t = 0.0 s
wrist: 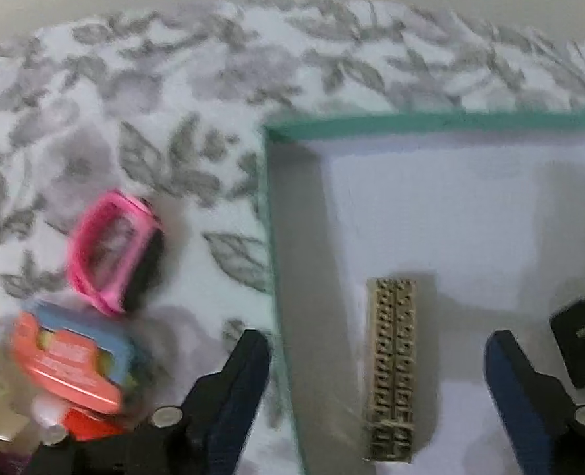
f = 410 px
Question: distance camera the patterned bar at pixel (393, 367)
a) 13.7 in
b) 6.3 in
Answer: b) 6.3 in

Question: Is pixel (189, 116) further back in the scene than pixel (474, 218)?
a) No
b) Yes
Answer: b) Yes

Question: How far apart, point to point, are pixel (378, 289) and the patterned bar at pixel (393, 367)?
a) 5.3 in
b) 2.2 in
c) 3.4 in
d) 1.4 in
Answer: d) 1.4 in

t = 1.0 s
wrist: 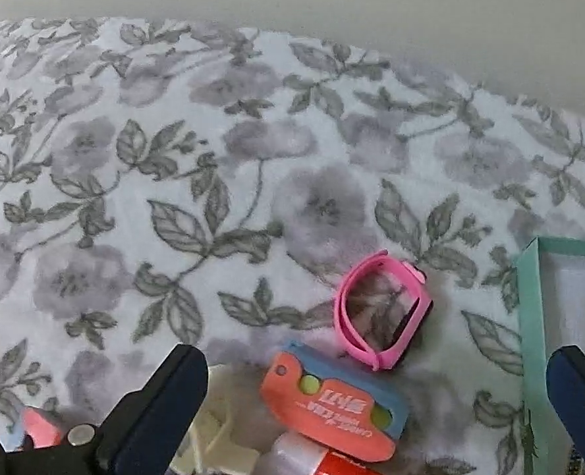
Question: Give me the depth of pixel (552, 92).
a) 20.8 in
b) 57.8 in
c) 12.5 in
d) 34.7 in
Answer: c) 12.5 in

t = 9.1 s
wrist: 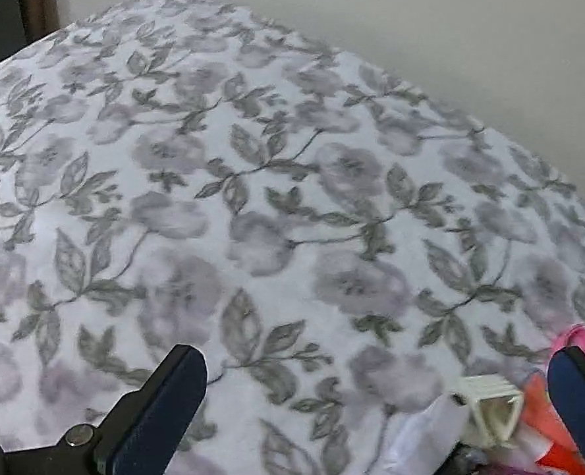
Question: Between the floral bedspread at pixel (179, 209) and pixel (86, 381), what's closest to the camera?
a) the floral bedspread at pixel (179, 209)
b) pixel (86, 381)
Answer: b) pixel (86, 381)

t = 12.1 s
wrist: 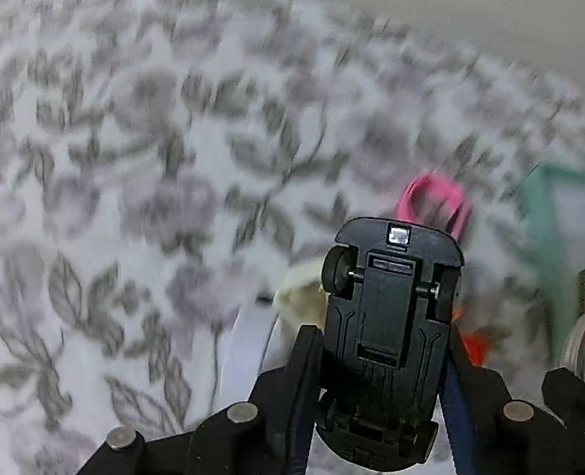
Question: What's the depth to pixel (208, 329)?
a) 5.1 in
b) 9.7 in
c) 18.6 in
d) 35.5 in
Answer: b) 9.7 in

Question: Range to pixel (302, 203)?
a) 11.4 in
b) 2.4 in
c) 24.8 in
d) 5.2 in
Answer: a) 11.4 in

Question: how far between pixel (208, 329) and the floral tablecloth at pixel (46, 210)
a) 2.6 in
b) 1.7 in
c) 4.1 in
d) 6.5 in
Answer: d) 6.5 in

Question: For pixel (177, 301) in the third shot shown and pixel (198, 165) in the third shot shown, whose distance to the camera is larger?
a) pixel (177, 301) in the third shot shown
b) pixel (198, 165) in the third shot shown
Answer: b) pixel (198, 165) in the third shot shown

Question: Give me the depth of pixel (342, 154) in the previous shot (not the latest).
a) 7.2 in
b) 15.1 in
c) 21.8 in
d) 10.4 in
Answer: b) 15.1 in

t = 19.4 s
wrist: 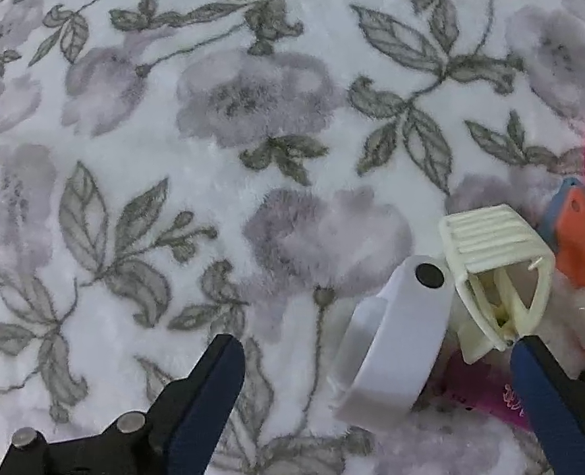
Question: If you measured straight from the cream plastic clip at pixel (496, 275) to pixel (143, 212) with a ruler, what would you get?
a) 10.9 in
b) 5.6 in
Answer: b) 5.6 in

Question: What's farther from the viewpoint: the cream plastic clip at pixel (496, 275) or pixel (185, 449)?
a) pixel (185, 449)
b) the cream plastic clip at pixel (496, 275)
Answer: b) the cream plastic clip at pixel (496, 275)

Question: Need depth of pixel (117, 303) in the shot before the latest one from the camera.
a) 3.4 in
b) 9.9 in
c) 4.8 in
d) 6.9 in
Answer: b) 9.9 in

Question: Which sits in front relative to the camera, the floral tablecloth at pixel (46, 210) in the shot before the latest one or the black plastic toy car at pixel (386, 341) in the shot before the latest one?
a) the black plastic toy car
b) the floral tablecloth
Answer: a) the black plastic toy car

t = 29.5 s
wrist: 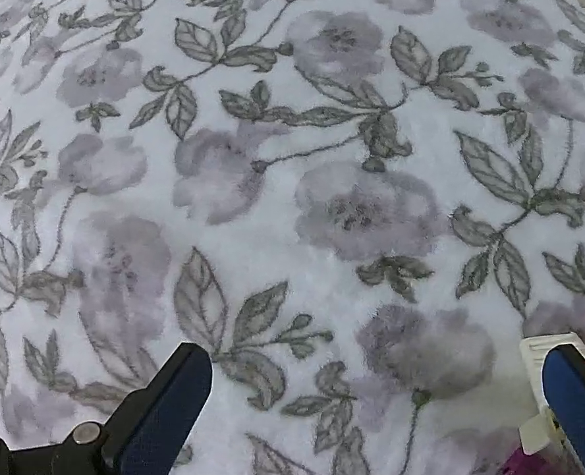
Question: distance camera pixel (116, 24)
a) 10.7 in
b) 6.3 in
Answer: a) 10.7 in

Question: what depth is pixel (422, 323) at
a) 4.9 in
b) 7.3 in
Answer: b) 7.3 in

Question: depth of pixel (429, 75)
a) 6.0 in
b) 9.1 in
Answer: b) 9.1 in

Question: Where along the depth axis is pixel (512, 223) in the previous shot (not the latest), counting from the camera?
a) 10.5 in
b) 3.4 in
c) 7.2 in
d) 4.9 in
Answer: d) 4.9 in

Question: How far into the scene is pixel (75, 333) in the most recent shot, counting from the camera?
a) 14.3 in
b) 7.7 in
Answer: b) 7.7 in

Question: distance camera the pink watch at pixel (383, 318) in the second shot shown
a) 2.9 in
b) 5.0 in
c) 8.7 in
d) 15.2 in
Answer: c) 8.7 in

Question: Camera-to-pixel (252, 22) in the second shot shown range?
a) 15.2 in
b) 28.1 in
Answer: a) 15.2 in

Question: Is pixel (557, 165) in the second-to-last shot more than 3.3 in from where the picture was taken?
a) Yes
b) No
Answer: a) Yes

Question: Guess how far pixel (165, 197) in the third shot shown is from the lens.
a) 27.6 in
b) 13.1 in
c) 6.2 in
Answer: b) 13.1 in

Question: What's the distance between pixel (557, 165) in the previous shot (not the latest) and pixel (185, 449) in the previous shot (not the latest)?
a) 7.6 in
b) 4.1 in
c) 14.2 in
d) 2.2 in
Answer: a) 7.6 in

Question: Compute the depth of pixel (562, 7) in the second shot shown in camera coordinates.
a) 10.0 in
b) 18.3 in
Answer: a) 10.0 in

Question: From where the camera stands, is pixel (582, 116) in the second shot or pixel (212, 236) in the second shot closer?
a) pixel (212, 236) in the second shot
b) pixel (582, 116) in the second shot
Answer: a) pixel (212, 236) in the second shot

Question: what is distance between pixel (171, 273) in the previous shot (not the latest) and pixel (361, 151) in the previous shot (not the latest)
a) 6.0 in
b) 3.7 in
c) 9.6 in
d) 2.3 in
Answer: b) 3.7 in

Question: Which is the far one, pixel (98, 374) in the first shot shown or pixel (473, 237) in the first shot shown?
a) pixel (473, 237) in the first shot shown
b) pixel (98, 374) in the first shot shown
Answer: a) pixel (473, 237) in the first shot shown

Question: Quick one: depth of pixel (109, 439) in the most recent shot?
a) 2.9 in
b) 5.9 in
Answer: a) 2.9 in

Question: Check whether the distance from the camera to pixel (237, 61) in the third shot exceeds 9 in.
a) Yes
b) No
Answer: a) Yes

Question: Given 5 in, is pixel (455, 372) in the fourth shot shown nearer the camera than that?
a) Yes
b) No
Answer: a) Yes

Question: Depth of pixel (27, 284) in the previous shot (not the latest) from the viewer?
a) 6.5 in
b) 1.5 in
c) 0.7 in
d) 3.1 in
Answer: a) 6.5 in

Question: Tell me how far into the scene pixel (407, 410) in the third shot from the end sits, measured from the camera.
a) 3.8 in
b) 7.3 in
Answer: a) 3.8 in

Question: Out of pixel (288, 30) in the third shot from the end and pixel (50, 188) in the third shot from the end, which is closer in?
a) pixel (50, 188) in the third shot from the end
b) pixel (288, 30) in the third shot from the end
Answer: a) pixel (50, 188) in the third shot from the end

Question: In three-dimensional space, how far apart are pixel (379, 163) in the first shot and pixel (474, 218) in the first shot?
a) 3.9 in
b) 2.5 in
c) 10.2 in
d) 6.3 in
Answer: b) 2.5 in

